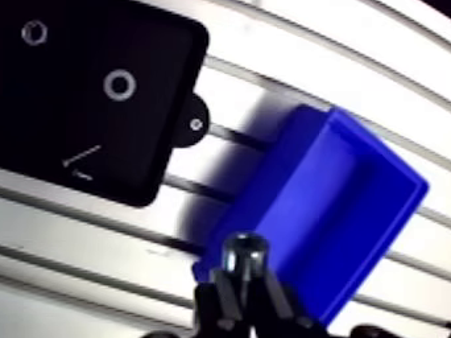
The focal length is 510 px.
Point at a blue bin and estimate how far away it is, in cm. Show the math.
Location: (330, 210)
Edge pixels: (247, 179), (375, 266)
Apparent size = sqrt((375 - 247)**2 + (266 - 179)**2) = 155 px
Physical size ~ 12.1 cm
Distance from the camera = focal length * physical size / apparent size = 510 * 12.1 / 155 = 39.8 cm
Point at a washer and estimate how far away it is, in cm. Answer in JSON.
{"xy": [121, 83], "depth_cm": 36.9}
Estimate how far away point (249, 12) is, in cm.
36.4
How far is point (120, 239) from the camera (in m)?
0.420
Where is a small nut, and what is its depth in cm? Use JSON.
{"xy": [33, 33], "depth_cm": 34.8}
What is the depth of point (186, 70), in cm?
36.6
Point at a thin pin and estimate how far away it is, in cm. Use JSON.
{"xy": [81, 156], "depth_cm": 38.4}
